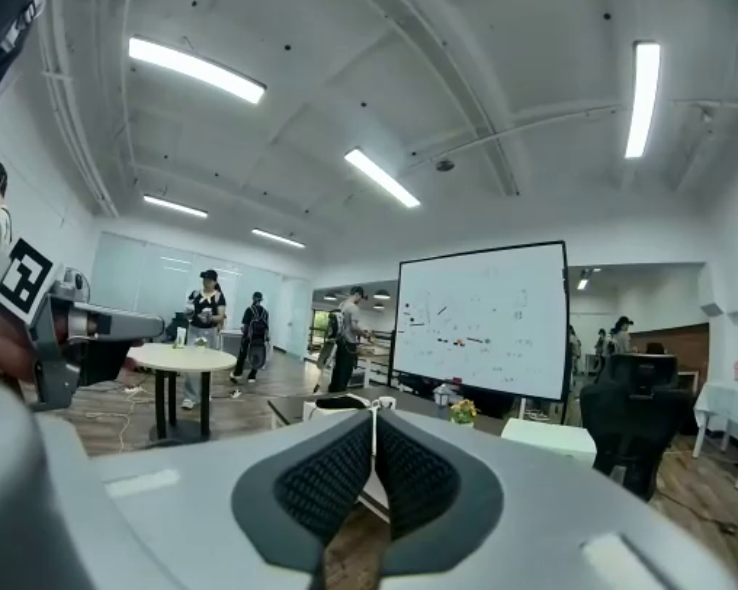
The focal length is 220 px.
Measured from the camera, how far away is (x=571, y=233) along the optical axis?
2246 millimetres

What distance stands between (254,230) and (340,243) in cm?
218.0

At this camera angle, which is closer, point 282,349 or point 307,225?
point 307,225

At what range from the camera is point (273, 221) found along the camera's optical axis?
5.314 m

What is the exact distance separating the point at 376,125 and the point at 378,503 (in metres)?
3.323

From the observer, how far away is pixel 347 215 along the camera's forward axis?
4897 mm

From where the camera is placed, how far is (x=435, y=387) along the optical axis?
8.903ft

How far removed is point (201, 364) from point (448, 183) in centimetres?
395.6

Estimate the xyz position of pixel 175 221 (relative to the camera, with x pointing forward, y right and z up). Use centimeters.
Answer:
(387.1, -430.5, 168.0)

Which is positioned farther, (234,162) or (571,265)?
(234,162)

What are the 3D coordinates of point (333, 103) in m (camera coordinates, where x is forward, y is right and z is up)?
(2.145, -0.427, 2.271)

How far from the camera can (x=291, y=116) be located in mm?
2343

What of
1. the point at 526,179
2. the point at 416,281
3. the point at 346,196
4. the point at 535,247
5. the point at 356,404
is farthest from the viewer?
the point at 346,196

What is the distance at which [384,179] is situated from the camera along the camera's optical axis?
7.554 feet

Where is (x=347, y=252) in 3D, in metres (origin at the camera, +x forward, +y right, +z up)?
(5.304, -0.514, 1.049)

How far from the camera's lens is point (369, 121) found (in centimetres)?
236.1

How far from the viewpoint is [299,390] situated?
10.868 feet

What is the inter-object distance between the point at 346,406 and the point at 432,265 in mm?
1167

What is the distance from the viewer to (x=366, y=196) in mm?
4076

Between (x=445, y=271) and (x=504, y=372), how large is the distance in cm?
77.7

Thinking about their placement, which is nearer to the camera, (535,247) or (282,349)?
(535,247)

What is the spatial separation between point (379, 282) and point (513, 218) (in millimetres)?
2710

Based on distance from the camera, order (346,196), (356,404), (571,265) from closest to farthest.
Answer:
1. (356,404)
2. (571,265)
3. (346,196)
